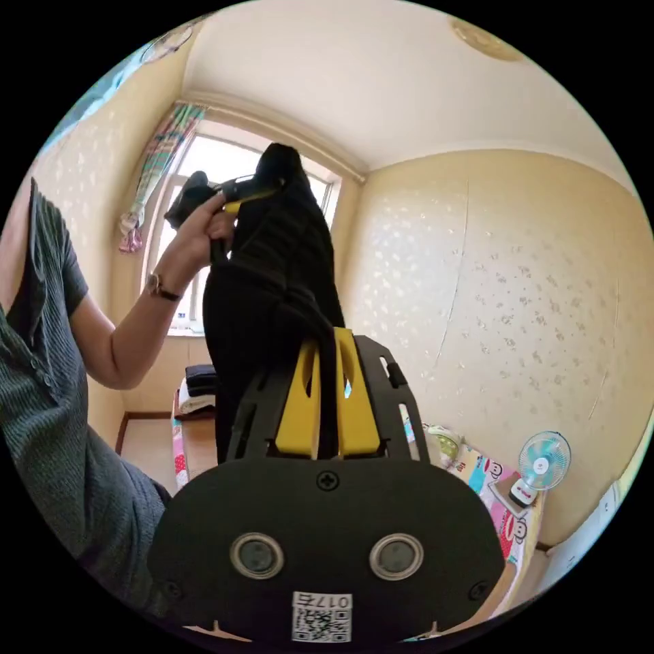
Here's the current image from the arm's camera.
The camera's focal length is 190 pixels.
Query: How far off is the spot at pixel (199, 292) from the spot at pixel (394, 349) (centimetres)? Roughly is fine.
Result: Roughly 183 cm.
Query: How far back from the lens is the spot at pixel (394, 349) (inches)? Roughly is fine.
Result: Roughly 64 in.
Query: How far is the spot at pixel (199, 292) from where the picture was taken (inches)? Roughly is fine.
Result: Roughly 59 in.
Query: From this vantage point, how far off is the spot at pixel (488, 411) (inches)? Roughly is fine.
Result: Roughly 38 in.
